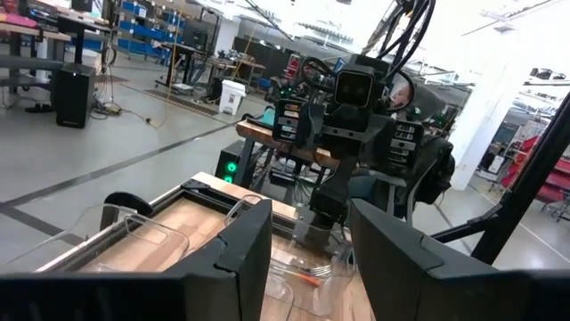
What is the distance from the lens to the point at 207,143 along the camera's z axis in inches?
155.34

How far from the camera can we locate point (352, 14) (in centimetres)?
517.6

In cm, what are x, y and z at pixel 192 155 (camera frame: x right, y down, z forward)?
(-111.1, -8.5, 340.8)

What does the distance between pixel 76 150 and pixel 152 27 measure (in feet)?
12.443

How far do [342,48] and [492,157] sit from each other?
3.543 meters

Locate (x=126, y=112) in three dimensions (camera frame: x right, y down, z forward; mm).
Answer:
(-2284, -714, 4095)

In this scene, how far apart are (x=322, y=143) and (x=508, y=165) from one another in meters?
6.476

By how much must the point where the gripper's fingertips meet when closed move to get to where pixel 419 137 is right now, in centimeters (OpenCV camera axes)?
(15.1, -4.9, 24.0)

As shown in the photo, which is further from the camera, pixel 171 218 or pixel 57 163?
pixel 57 163

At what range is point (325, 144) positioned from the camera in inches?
14.91

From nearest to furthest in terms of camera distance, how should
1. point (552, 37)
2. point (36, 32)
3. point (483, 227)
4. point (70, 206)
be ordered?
point (483, 227)
point (70, 206)
point (36, 32)
point (552, 37)

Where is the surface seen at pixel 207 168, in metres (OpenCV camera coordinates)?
(-0.879, 0.059, 3.217)

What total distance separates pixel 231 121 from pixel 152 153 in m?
2.361

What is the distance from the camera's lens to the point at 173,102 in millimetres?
5349

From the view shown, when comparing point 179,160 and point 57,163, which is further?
point 179,160

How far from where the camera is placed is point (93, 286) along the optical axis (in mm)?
35

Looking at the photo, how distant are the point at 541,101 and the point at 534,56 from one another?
0.986m

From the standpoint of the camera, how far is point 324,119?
37.3 centimetres

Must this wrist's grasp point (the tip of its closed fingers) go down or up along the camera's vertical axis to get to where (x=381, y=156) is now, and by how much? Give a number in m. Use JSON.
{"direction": "up", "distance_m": 0.027}

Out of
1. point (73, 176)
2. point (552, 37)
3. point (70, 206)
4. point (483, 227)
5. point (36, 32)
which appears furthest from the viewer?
point (552, 37)

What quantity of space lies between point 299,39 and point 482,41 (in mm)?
3128

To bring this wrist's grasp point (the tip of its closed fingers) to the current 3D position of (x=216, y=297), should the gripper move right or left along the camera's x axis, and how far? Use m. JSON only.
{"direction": "left", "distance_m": 0.021}

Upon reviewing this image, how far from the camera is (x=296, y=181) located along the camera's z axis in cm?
280.5

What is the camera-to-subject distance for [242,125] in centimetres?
179.1

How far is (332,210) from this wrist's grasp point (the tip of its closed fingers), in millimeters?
595

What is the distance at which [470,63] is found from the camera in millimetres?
4888
